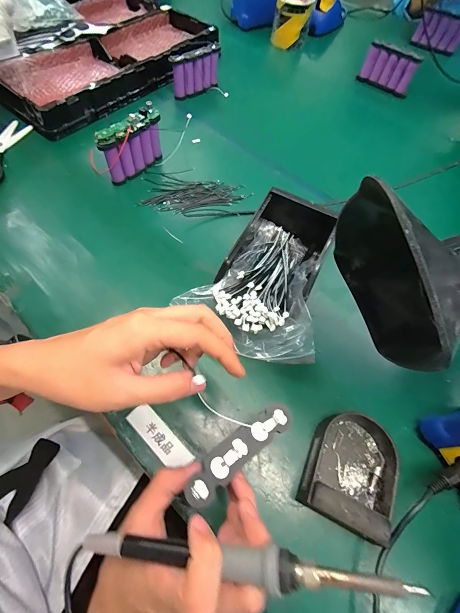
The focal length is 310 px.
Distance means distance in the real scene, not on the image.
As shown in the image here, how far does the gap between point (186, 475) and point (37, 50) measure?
842 millimetres

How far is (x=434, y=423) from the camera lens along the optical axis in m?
0.354

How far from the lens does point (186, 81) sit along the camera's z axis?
1.955ft

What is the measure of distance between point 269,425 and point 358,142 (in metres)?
0.763

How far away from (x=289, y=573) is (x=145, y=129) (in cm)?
53.8

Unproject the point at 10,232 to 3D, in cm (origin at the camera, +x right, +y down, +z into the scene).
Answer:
(-33.5, -11.5, 43.7)

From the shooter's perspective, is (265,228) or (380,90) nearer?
(265,228)

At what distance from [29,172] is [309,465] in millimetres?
613

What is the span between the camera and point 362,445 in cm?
35.7

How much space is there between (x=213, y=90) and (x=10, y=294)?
0.571m

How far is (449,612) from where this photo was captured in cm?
31.3

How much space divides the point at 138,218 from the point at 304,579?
1.475 feet

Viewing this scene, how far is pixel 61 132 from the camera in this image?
542 mm

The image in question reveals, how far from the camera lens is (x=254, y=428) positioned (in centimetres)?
28.0

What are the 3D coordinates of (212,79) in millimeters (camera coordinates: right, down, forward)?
(-40, -493, 624)

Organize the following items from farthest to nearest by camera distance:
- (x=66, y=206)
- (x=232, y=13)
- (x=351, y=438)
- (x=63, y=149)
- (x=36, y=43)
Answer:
(x=232, y=13)
(x=36, y=43)
(x=63, y=149)
(x=66, y=206)
(x=351, y=438)

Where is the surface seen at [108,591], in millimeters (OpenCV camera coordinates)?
(-92, 207, 242)

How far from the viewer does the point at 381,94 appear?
2.304 ft

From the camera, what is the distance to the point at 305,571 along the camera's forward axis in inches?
7.49

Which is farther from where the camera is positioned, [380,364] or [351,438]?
[380,364]

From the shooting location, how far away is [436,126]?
0.679 m

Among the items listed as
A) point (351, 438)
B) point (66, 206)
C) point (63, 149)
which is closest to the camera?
point (351, 438)

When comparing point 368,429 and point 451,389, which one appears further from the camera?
point 451,389
